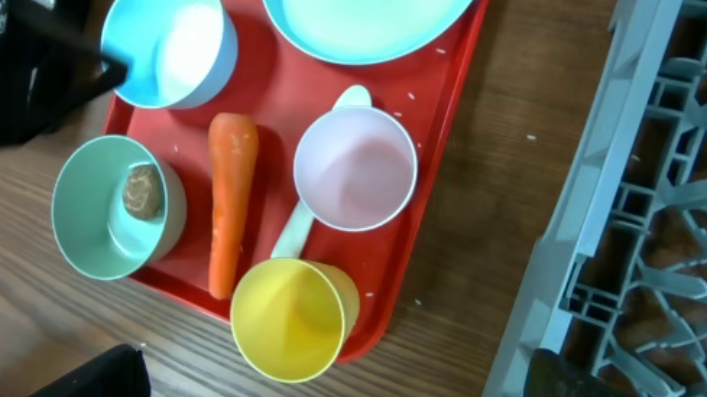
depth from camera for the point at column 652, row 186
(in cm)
30.6 cm
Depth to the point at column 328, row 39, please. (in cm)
37.8 cm
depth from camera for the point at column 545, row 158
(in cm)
33.7 cm
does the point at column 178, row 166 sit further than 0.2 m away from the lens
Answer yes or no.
yes
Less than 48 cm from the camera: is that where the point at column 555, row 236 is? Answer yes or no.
yes
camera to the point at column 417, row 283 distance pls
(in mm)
354 mm
